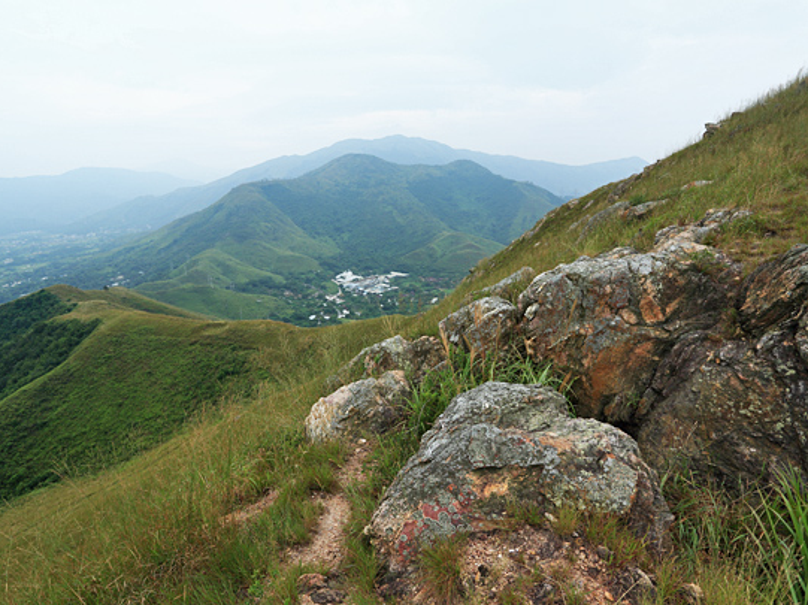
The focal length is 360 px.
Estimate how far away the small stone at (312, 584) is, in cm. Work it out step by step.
Edge pixels: (297, 584), (327, 582)
Real size ≈ 26.9 cm
Apparent size = √((327 − 297)² + (584 − 582)²) = 30 px
Depth = focal length × real size ÷ apparent size = 360 × 26.9 ÷ 30 = 322.8 cm
